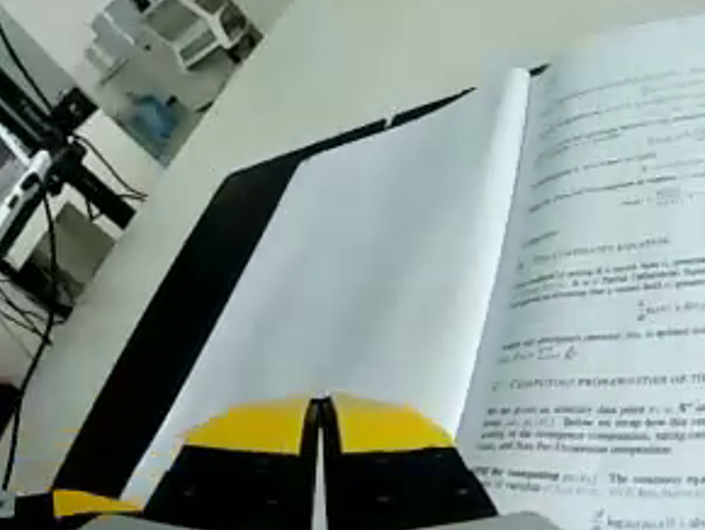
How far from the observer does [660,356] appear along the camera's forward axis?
5.00 inches

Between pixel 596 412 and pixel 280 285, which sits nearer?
pixel 596 412

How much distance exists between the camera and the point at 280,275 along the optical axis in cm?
29.1

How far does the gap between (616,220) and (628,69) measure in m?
0.082

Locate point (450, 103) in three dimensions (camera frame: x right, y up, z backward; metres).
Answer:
(0.060, 0.095, -0.293)

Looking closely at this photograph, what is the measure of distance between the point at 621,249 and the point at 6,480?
487mm

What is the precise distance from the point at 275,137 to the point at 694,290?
1.215ft

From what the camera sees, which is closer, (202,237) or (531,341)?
(531,341)

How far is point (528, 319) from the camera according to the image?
164 millimetres

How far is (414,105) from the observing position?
319 mm

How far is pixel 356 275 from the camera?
246 mm

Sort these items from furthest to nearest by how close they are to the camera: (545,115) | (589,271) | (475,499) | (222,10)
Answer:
(222,10) > (545,115) > (589,271) > (475,499)

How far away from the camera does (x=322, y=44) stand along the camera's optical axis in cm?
52.3

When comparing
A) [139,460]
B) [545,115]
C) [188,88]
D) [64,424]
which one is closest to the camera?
[545,115]

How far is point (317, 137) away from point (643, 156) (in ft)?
0.857

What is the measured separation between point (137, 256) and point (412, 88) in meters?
0.312

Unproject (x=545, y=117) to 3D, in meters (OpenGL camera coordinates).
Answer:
(0.088, 0.063, -0.213)

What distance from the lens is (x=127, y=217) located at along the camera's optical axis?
0.675m

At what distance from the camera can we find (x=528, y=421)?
0.470 feet

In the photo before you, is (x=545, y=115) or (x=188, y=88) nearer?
(x=545, y=115)

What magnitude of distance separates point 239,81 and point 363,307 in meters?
0.528

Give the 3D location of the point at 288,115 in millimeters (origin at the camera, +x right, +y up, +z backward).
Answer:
(-58, 136, -452)

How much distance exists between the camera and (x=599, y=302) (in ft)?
0.491
